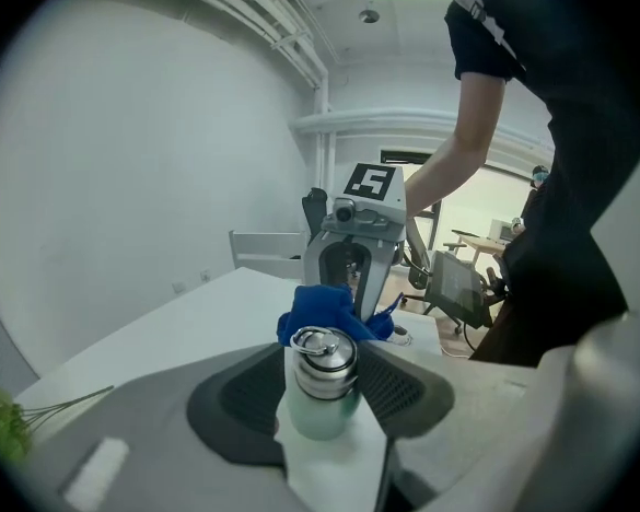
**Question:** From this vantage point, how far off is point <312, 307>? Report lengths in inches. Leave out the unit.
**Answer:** 5

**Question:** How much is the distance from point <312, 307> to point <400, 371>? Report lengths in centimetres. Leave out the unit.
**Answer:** 9

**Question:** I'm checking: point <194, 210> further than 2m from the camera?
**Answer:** no

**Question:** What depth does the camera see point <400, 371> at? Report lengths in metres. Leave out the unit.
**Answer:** 0.06

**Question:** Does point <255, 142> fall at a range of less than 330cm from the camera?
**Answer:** yes

